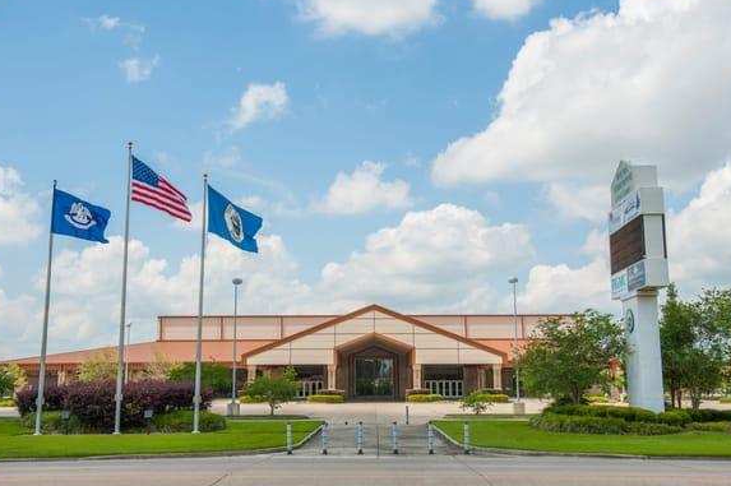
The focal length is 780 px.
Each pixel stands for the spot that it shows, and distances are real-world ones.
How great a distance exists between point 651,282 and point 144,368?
168 feet

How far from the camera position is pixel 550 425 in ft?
98.5

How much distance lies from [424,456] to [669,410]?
1408 centimetres

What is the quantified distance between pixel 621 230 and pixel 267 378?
19513 mm

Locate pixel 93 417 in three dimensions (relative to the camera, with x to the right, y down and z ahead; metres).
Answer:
(-10.89, 7.01, 31.24)

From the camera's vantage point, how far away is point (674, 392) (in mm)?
35161

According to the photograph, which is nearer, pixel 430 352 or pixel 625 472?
pixel 625 472

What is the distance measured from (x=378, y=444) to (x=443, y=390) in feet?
144

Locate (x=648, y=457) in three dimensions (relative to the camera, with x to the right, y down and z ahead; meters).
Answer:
(7.42, 5.62, 20.34)

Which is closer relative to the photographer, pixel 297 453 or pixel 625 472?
pixel 625 472

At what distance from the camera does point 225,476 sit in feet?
51.9

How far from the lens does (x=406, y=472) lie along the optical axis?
54.6 feet

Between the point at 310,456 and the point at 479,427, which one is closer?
the point at 310,456

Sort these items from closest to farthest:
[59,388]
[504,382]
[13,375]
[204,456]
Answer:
1. [204,456]
2. [59,388]
3. [13,375]
4. [504,382]

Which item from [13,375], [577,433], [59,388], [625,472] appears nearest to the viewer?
[625,472]

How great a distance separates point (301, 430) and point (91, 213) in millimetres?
11448

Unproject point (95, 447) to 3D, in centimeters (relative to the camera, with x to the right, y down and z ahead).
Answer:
(-777, 586, 2238)

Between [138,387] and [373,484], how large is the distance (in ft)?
65.2

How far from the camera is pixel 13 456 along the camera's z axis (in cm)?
2095

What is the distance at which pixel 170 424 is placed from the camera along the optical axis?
101 feet

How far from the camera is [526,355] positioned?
1329 inches

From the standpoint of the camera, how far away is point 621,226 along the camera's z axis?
32.2m

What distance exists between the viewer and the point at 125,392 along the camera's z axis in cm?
3147
